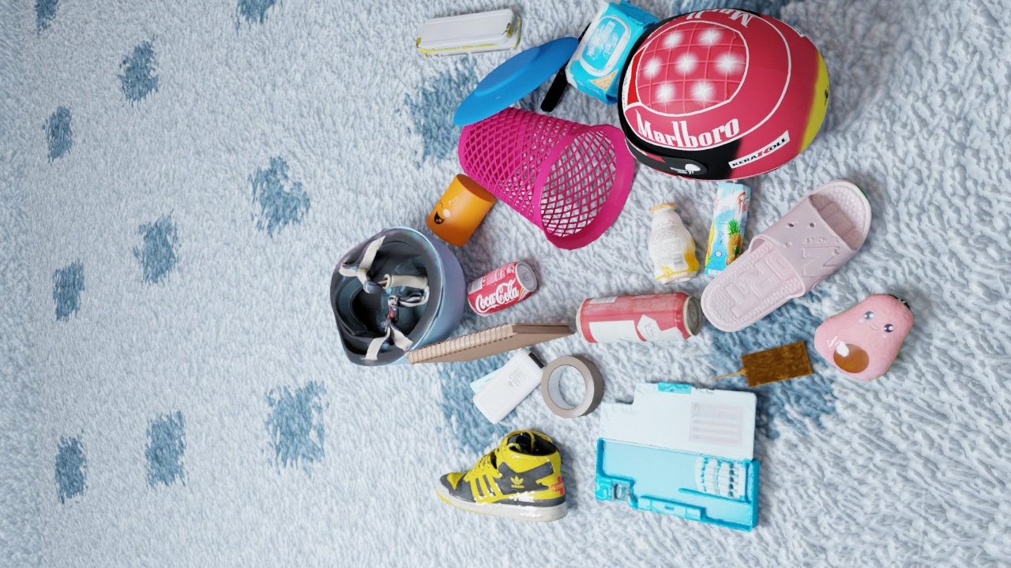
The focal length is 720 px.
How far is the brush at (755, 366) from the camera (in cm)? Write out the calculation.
Edges: (712, 380), (808, 357)
True size parallel to the image plane ≈ 12.9 cm
Apparent size = sqrt((808 - 712)^2 + (380 - 357)^2) = 99 px
Depth = focal length * true size / apparent size = 720 * 12.9 / 99 = 93.8 cm
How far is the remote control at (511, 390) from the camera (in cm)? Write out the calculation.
Edges: (477, 408), (538, 358)
True size parallel to the image plane ≈ 12.7 cm
Apparent size = sqrt((538 - 477)^2 + (408 - 358)^2) = 79 px
Depth = focal length * true size / apparent size = 720 * 12.7 / 79 = 115.7 cm
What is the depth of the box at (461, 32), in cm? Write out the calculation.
Edges: (416, 41), (521, 28)
True size parallel to the image plane ≈ 18.4 cm
Apparent size = sqrt((521 - 416)^2 + (41 - 28)^2) = 106 px
Depth = focal length * true size / apparent size = 720 * 18.4 / 106 = 125.0 cm
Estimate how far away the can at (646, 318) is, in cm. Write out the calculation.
Edges: (576, 321), (702, 315)
True size parallel to the image plane ≈ 17.7 cm
Apparent size = sqrt((702 - 576)^2 + (321 - 315)^2) = 126 px
Depth = focal length * true size / apparent size = 720 * 17.7 / 126 = 101.1 cm
